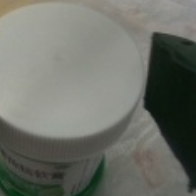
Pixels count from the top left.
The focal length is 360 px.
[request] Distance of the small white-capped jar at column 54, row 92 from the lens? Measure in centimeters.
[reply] 7.2 cm
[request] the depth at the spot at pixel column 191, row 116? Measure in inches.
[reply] 3.1 in
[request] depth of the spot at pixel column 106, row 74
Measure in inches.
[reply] 3.0 in
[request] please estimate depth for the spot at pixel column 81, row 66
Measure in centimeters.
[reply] 7.6 cm
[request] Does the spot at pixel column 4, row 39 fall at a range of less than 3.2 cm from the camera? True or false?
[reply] false
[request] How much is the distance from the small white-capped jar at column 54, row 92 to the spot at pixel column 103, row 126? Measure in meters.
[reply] 0.012 m
